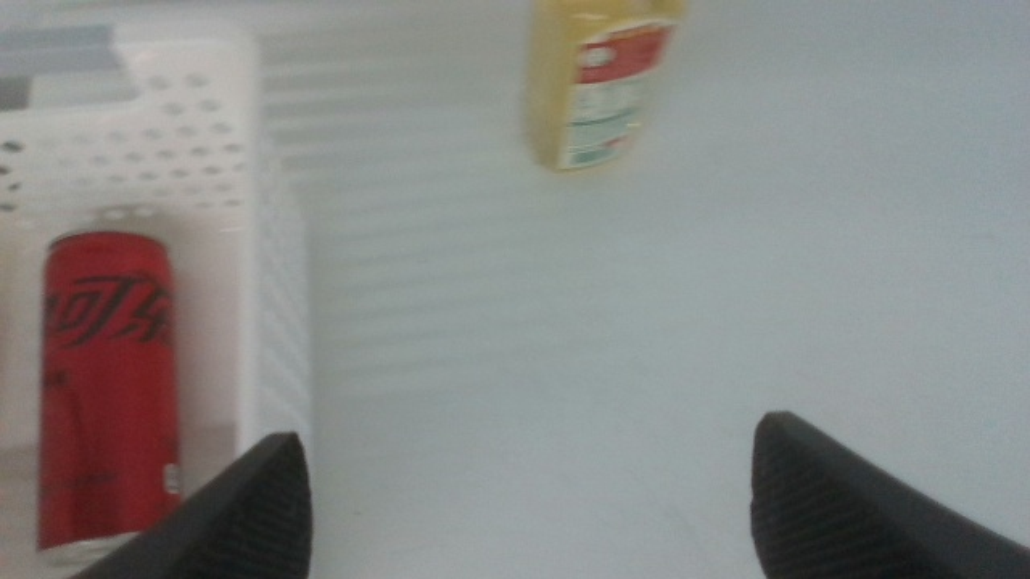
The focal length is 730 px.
Operator: What's the spatial distance between the can at (105, 386) and the yellow-liquid bottle at (604, 81)? (in m) Leave out the unit.
Robot: 0.256
Operator: Need to know how long the can is before moving on. (in m) Leave out the unit.
Robot: 0.133
Operator: camera to the can distance pls
(in m) Leave out the unit.
Robot: 0.304
